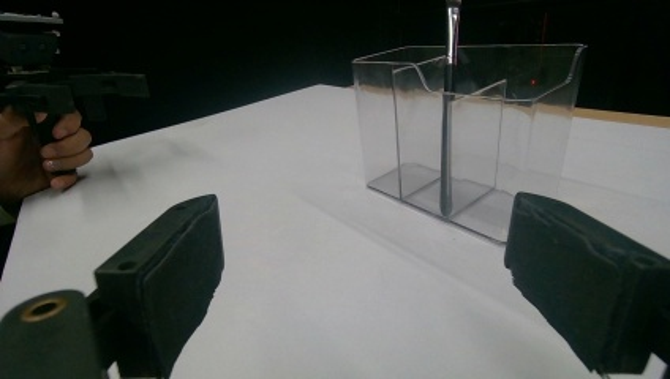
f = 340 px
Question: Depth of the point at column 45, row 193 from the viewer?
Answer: 379 millimetres.

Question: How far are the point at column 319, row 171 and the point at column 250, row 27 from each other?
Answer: 806 millimetres.

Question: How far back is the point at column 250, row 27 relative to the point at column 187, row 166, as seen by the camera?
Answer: 575 millimetres.

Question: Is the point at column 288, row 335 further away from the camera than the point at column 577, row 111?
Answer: No.

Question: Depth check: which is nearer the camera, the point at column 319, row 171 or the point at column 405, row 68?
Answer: The point at column 405, row 68.

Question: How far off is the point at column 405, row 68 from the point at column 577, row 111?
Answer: 354 millimetres.

